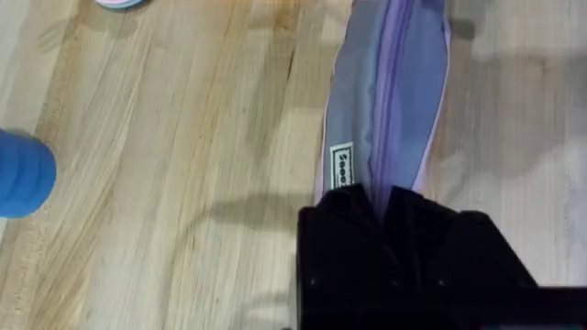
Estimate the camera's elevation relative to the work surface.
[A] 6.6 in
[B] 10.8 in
[B]

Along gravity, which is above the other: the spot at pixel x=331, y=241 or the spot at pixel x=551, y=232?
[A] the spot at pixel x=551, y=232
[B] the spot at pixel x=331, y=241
[B]

